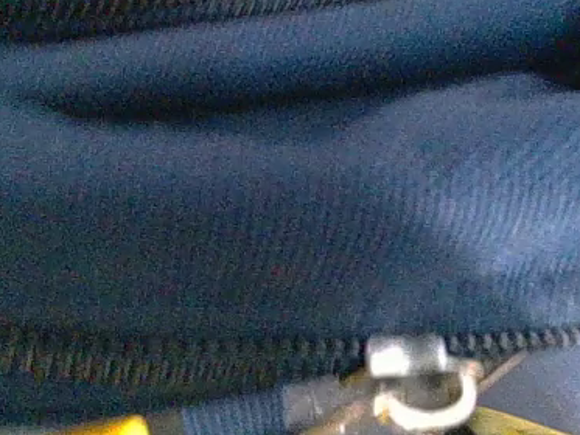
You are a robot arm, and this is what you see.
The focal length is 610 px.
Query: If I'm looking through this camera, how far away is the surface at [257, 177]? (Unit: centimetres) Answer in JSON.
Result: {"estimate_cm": 8}
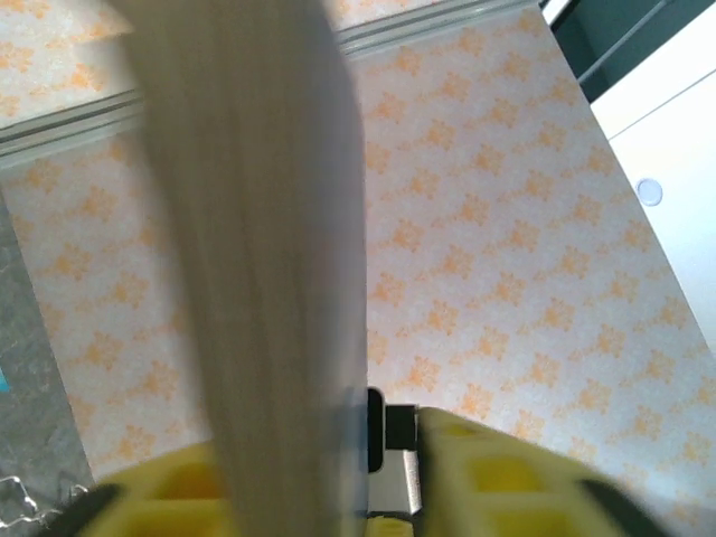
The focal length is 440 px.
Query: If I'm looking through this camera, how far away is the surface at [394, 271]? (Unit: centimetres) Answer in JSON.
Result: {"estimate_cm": 70}
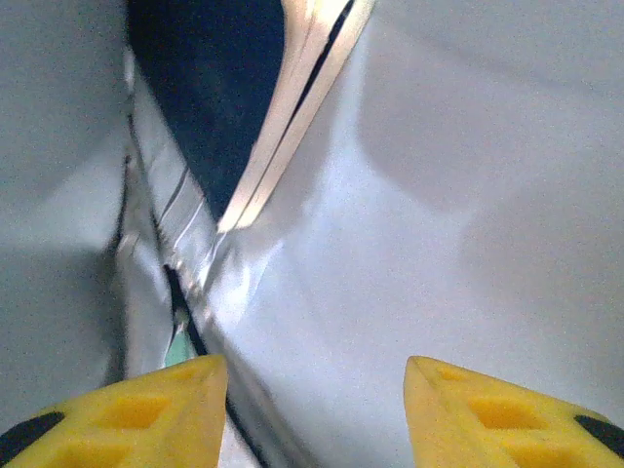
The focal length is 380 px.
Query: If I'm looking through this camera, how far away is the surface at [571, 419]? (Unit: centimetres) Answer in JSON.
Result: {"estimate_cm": 6}
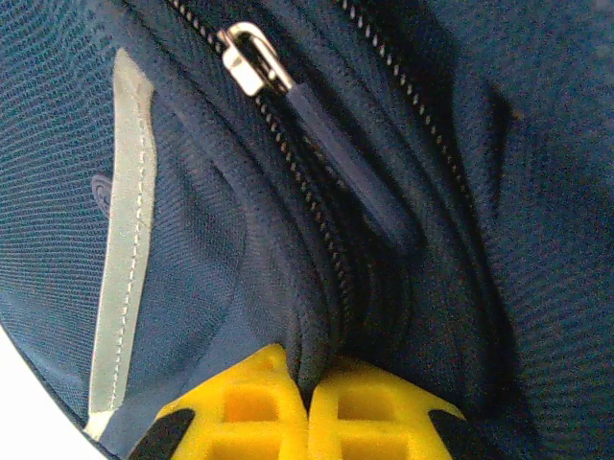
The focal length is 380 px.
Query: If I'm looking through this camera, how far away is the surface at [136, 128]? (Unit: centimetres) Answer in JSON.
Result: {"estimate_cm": 9}
